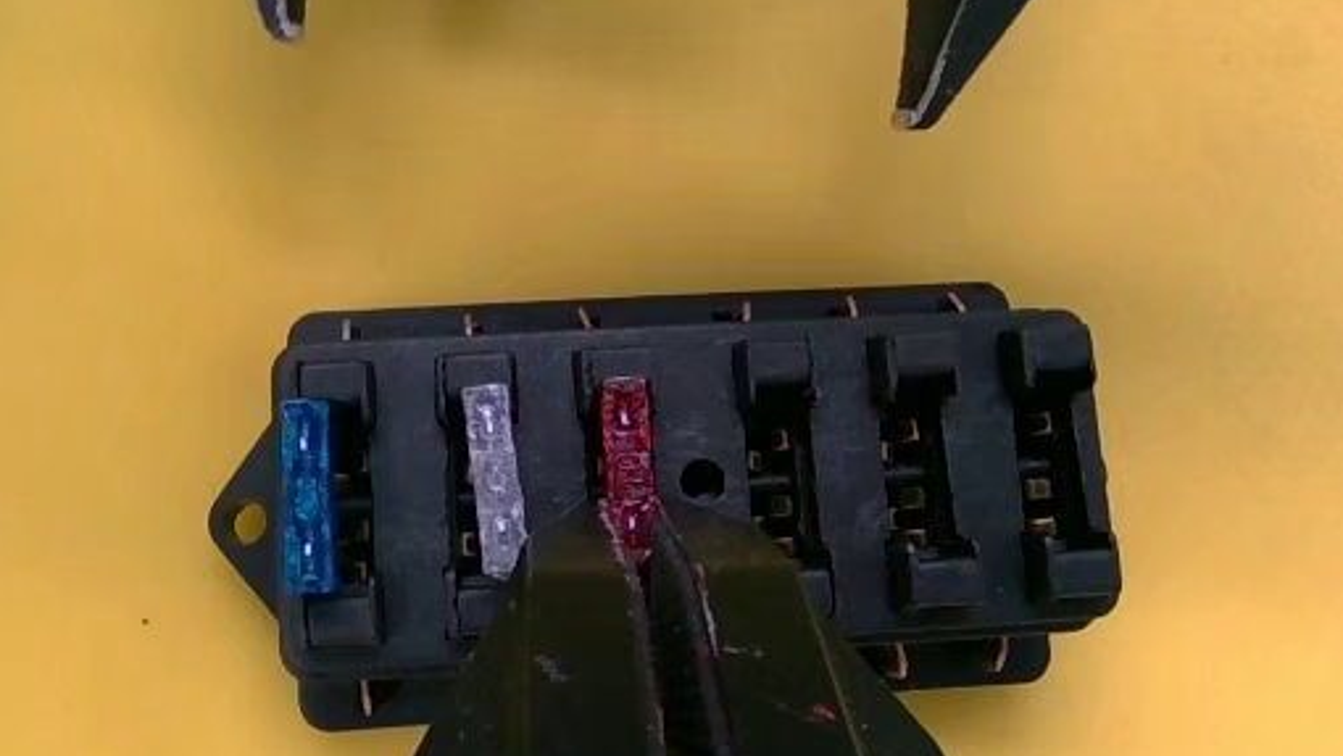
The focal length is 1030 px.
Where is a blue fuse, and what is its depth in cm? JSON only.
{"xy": [309, 449], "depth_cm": 10.6}
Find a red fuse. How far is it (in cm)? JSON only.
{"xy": [625, 396], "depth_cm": 10.9}
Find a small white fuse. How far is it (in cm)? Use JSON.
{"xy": [491, 435], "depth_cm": 10.8}
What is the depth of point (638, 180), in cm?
14.4
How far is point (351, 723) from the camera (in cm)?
12.3
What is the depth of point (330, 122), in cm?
14.3
